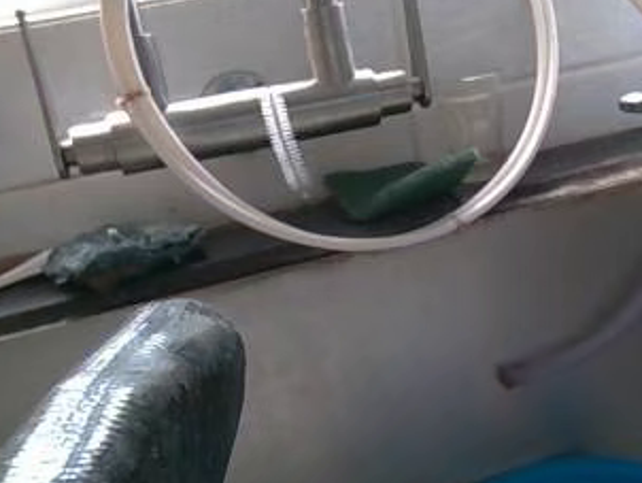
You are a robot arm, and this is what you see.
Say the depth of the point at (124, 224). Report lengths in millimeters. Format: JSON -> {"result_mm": 460}
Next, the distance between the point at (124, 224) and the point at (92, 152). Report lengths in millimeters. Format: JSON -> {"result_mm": 51}
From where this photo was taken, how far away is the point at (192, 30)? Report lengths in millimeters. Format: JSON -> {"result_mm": 467}
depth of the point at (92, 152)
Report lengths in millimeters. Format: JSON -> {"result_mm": 422}
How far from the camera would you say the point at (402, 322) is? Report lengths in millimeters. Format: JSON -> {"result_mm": 457}
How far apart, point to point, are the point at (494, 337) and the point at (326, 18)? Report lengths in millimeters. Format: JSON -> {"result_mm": 193}
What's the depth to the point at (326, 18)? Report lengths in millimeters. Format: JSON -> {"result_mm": 430}
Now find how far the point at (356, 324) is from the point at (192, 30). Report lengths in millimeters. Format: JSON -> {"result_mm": 177}
